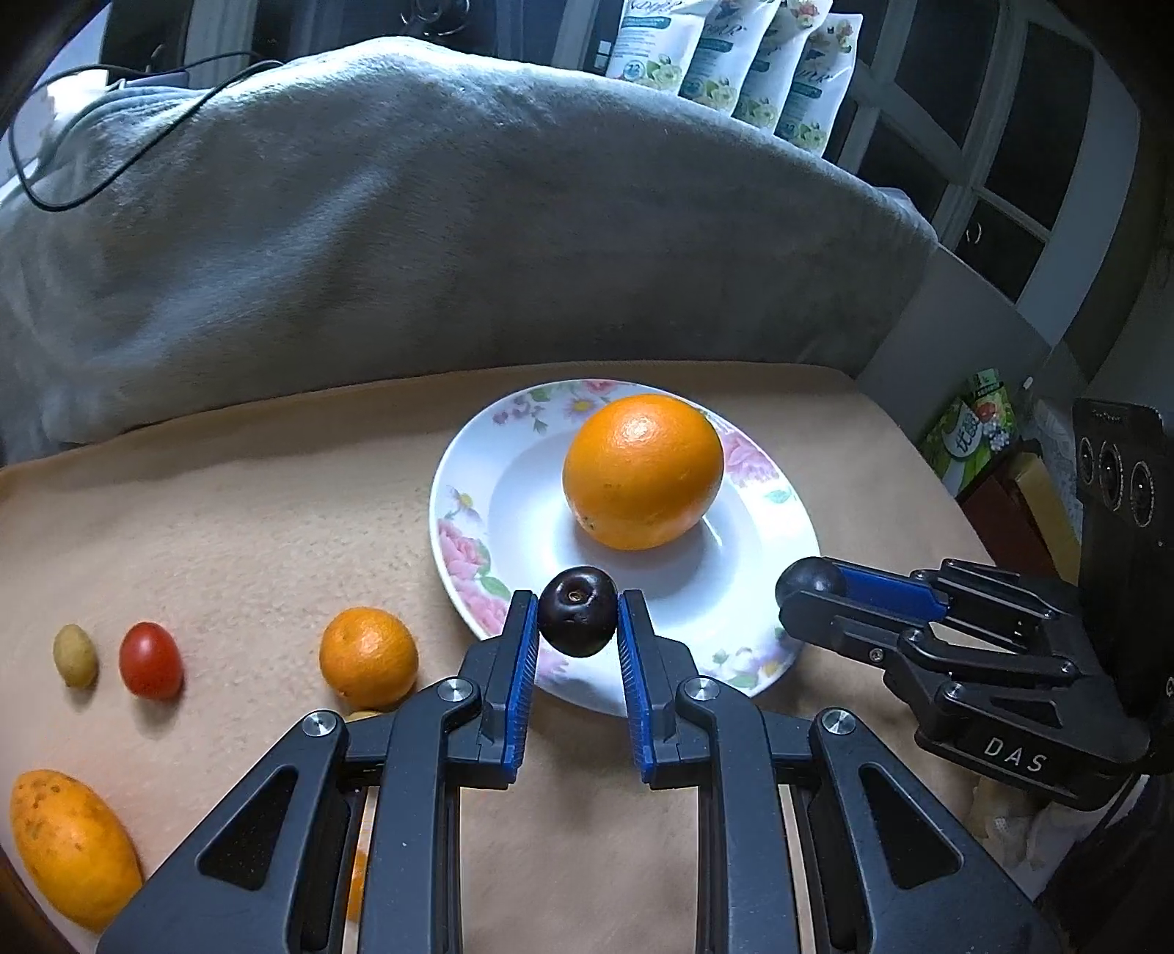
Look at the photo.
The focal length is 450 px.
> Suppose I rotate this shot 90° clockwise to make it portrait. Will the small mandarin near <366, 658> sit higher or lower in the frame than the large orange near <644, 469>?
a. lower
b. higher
b
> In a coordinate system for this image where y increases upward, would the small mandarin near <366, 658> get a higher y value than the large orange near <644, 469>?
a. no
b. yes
a
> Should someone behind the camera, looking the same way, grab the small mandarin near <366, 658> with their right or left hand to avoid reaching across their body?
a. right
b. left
b
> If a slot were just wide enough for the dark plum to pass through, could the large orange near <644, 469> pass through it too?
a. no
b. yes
a
